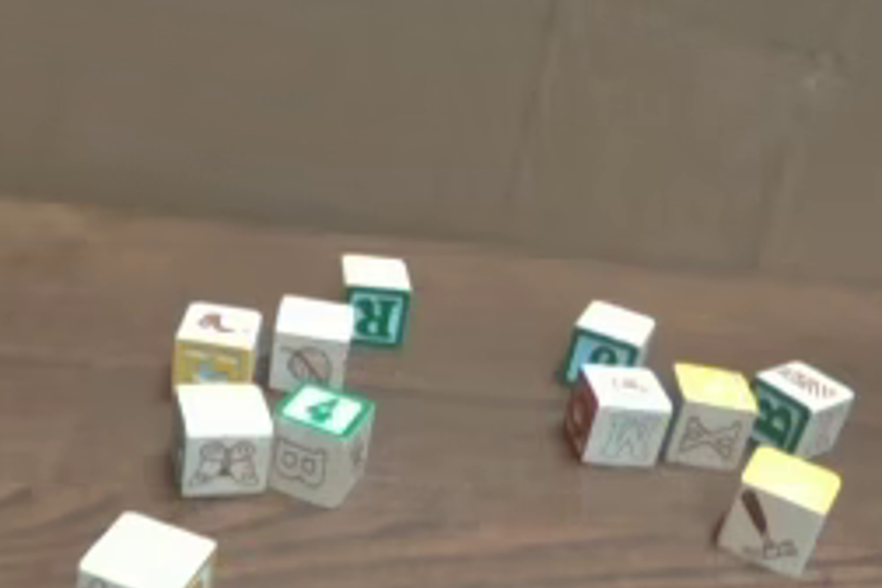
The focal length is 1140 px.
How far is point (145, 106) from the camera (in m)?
0.601
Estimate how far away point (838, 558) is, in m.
0.420
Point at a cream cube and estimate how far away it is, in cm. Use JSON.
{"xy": [789, 491], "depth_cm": 39.9}
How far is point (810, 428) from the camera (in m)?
0.462
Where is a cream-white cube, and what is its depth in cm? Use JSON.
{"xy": [145, 572], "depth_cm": 31.9}
